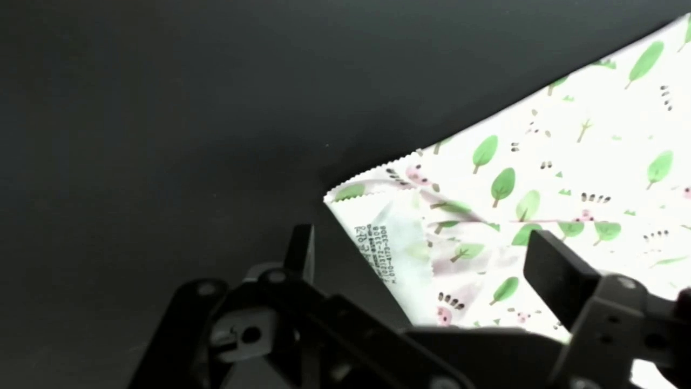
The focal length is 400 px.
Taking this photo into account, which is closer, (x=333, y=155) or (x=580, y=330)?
(x=580, y=330)

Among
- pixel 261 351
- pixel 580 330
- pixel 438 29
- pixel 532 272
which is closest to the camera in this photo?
pixel 580 330

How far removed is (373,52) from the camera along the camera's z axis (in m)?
0.194

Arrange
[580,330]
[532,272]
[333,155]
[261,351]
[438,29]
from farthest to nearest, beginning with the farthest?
[333,155] → [438,29] → [532,272] → [261,351] → [580,330]

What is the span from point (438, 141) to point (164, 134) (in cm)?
14.6

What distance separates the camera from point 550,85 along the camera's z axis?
0.196m

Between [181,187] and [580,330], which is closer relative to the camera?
[580,330]

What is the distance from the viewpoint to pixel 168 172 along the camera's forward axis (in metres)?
0.220

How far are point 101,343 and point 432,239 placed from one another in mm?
231

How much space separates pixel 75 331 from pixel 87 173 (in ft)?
0.384

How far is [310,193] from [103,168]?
0.380 ft

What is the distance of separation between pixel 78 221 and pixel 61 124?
0.188 ft

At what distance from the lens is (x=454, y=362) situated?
0.085m

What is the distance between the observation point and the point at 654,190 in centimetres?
21.8

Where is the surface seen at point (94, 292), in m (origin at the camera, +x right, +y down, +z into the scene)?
(-0.161, 0.061, 0.252)

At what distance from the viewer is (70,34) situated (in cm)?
19.5

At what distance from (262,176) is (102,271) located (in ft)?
0.401

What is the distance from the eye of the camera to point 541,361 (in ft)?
0.284

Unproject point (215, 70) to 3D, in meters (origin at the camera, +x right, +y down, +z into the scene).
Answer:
(-0.067, -0.063, 0.199)

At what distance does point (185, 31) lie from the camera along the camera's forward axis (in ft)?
0.633

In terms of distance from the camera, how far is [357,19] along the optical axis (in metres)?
0.189

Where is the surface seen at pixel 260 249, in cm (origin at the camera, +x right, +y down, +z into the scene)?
(-5.2, 3.2, 23.8)
